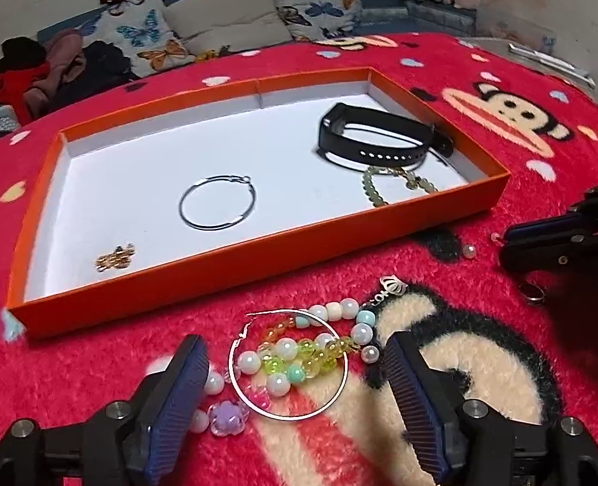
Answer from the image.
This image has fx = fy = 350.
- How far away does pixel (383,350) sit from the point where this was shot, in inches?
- 6 inches
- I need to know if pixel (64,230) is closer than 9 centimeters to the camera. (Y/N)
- N
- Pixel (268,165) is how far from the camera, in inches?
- 10 inches
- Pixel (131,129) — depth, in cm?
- 27 centimeters
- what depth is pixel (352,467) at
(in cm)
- 12 centimeters
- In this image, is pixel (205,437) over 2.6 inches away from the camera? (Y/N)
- Y
